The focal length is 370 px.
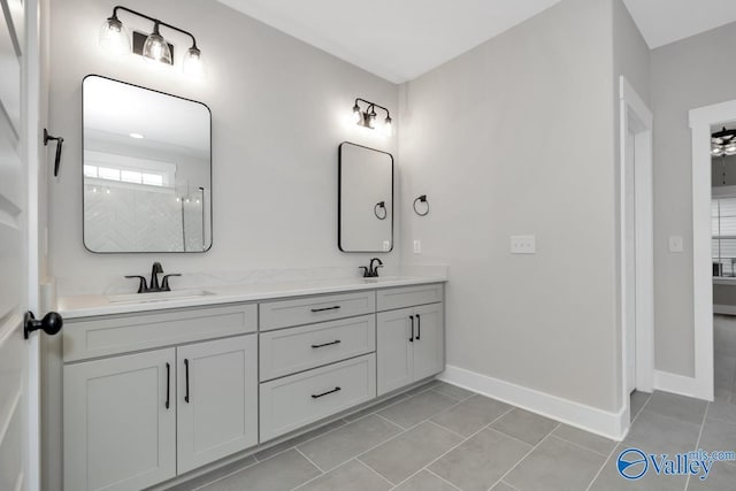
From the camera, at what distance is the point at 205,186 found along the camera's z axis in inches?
87.4

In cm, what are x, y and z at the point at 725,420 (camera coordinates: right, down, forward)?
(220, 108, 228)

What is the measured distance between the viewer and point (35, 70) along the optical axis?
3.03ft

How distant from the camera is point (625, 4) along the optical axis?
233 centimetres

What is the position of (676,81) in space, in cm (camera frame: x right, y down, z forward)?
(230, -122, 275)

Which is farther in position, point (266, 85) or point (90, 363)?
point (266, 85)

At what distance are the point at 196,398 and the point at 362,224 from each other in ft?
5.93

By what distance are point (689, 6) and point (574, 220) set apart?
158cm

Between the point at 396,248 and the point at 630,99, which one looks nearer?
the point at 630,99

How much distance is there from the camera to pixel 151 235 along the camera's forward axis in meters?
2.04

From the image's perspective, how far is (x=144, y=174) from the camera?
2.04 m

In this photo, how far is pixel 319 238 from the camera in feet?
9.20

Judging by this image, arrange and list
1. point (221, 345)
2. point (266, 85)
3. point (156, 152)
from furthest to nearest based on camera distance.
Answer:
1. point (266, 85)
2. point (156, 152)
3. point (221, 345)

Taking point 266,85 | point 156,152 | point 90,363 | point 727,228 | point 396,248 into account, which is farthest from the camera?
point 727,228

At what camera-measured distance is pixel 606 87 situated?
7.06 feet

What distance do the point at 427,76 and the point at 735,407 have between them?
3.28 metres

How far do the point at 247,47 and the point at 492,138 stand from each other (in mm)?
1803

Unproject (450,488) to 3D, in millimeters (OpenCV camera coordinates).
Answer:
(374, 1104, 1681)

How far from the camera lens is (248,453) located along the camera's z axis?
6.27ft

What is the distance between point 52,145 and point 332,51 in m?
1.95

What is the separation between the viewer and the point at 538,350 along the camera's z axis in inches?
96.8

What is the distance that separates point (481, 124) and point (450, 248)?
977 millimetres

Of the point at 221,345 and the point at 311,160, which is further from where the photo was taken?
the point at 311,160
